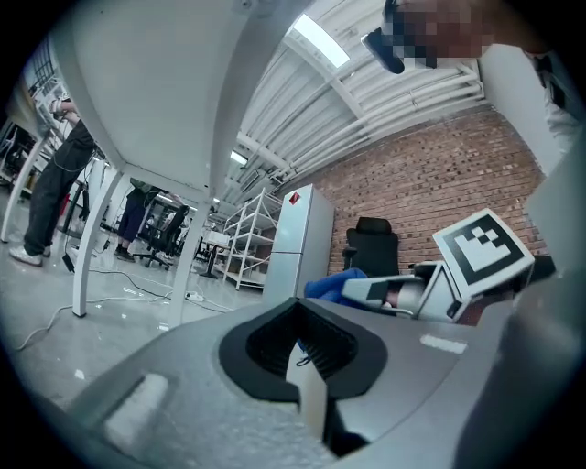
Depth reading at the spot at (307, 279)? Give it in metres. 1.35 m.
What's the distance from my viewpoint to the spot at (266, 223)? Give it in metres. 2.97 m.
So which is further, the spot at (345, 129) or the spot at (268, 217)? The spot at (268, 217).
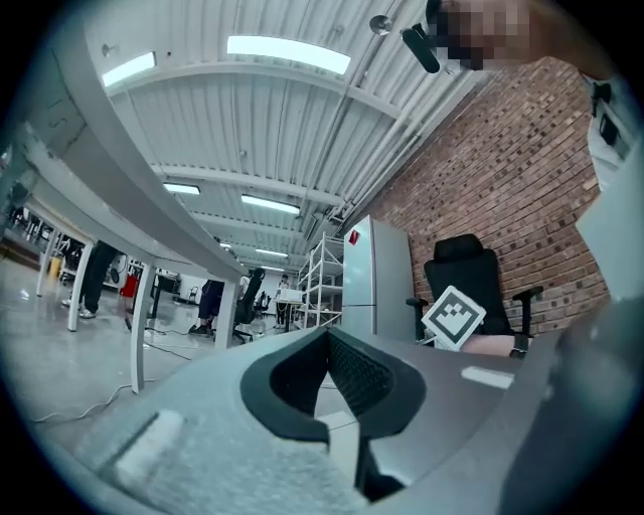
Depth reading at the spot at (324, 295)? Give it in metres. 3.15 m.
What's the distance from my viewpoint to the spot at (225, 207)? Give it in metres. 3.60 m.
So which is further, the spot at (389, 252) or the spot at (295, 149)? The spot at (295, 149).
